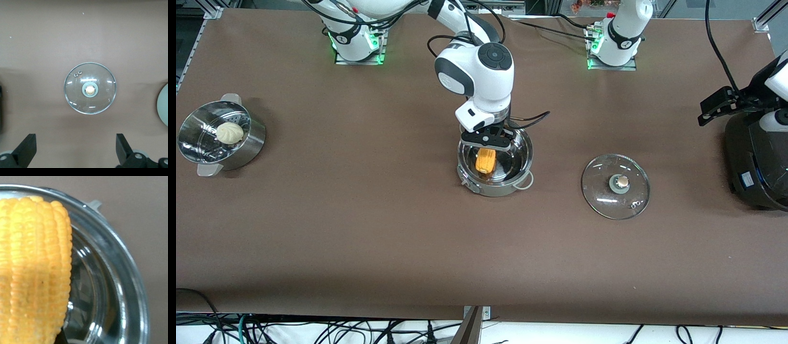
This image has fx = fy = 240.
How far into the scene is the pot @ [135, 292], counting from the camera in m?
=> roughly 0.206 metres
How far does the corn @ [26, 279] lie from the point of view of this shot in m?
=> roughly 0.116 metres
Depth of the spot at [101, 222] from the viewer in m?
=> roughly 0.196 metres
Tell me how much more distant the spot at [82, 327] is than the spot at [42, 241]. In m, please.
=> roughly 0.144 metres
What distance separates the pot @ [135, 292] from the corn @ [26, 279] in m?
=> roughly 0.115 metres
